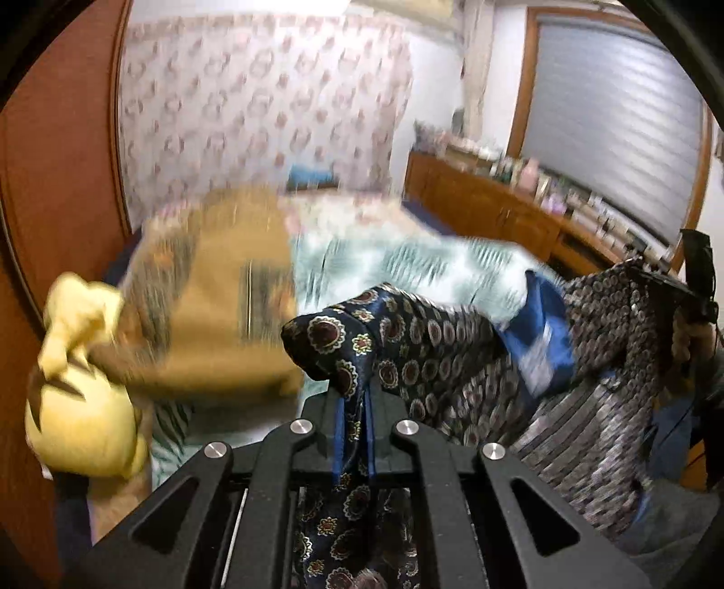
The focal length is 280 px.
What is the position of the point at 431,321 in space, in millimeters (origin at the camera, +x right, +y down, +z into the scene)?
(44, 10, 159)

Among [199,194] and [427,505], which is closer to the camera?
[427,505]

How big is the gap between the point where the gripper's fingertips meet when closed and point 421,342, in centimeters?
4.4

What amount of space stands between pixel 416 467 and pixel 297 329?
69 millimetres

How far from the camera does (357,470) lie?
91 millimetres

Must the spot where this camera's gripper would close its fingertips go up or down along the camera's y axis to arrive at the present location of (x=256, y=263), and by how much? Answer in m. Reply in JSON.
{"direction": "up", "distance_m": 0.075}

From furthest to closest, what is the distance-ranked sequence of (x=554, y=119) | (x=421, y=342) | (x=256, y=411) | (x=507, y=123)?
1. (x=507, y=123)
2. (x=554, y=119)
3. (x=256, y=411)
4. (x=421, y=342)

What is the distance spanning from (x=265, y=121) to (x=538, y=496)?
7.021 feet

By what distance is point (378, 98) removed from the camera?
5.661 ft

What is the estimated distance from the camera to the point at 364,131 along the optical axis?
187.4 centimetres

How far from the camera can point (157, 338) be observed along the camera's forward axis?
17.7cm

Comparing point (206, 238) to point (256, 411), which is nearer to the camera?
point (256, 411)

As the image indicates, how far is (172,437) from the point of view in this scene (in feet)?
0.551

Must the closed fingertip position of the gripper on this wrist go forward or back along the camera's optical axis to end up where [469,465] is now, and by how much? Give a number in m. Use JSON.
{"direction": "back", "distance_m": 0.067}

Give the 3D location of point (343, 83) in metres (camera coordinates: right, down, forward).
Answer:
(-0.080, -1.623, 1.581)

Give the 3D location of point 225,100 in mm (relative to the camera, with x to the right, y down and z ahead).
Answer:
(-876, -1381, 1362)

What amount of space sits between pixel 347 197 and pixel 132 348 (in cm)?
145.3

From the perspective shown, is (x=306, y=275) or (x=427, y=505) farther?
(x=306, y=275)

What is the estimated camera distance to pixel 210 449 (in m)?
0.063

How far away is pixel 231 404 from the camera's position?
20.2cm

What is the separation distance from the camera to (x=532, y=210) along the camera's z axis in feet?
4.119

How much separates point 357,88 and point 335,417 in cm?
226.0

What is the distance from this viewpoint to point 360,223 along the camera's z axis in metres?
1.202

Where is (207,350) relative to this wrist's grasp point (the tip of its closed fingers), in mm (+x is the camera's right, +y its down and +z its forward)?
(-106, -2, 50)

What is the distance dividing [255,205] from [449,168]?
1.865 meters

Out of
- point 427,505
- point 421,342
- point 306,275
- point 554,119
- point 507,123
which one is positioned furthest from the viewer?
point 507,123

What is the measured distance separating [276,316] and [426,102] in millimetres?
2492
